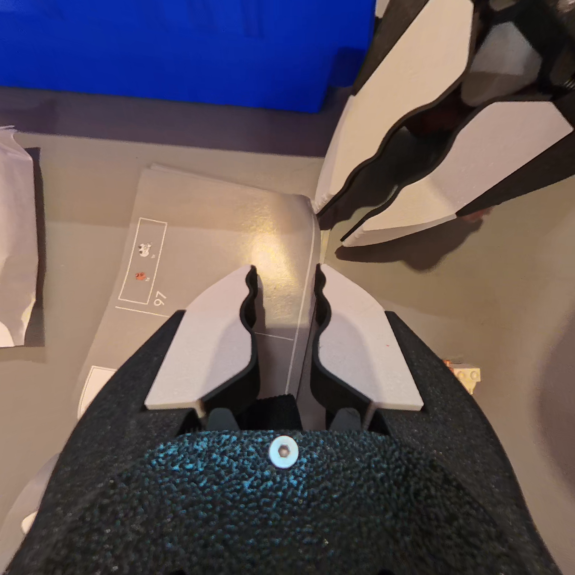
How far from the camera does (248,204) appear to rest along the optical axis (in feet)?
0.534

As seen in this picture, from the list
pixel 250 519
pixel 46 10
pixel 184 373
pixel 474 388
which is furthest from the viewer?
pixel 474 388

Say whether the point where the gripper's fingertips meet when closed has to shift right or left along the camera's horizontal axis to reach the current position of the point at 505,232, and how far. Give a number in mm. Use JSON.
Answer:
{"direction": "right", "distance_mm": 151}

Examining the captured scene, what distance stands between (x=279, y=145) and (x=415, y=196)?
10.2 centimetres

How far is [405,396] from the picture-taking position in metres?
0.064

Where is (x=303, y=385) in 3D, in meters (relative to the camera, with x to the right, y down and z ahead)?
(0.010, 0.064, 0.158)

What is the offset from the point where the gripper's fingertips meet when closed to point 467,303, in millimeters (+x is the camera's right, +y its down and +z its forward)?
(123, 22, 21)

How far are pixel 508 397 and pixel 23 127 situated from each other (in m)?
0.372

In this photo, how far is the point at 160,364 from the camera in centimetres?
7.2

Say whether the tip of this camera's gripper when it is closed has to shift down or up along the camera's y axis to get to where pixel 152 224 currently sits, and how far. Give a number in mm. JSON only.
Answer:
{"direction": "up", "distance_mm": 31}

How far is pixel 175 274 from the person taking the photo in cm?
15.9

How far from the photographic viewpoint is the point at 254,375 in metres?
0.073

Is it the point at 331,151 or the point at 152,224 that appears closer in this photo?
the point at 331,151

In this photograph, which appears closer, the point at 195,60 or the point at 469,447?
the point at 469,447

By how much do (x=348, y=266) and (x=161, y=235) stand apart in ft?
0.416

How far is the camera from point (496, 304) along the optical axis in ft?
0.537

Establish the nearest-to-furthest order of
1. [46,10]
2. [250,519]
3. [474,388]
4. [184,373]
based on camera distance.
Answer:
[250,519]
[184,373]
[46,10]
[474,388]

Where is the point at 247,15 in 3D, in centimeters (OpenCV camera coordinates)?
(-1.8, -11.8, 10.5)

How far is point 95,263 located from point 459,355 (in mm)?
249

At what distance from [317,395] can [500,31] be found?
148mm

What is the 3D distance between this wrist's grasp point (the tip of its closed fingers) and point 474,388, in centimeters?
14.9

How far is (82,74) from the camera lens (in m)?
0.147

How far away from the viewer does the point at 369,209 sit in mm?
165

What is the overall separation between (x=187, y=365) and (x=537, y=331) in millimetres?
219

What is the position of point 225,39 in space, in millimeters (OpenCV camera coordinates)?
(-30, -120, 117)

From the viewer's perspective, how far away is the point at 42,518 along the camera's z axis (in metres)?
0.043

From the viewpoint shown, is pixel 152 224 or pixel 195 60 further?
pixel 152 224
